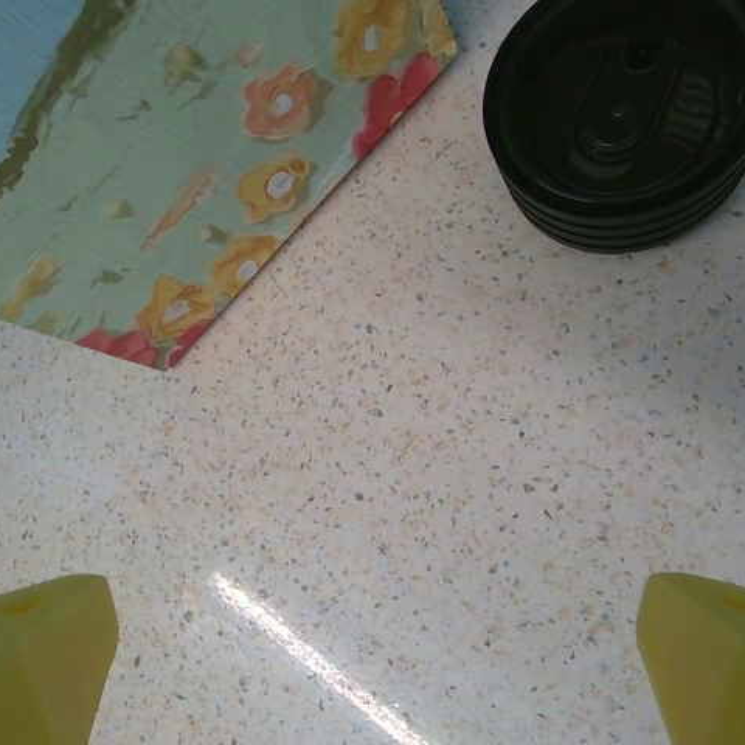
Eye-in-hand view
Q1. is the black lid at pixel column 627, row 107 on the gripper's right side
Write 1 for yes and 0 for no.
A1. 1

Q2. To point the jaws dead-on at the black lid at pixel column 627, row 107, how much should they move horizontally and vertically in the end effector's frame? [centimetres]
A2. Move the gripper 8.9 centimetres right and 6.4 centimetres up.

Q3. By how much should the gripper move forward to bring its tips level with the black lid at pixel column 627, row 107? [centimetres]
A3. About 16.2 centimetres, forward only.

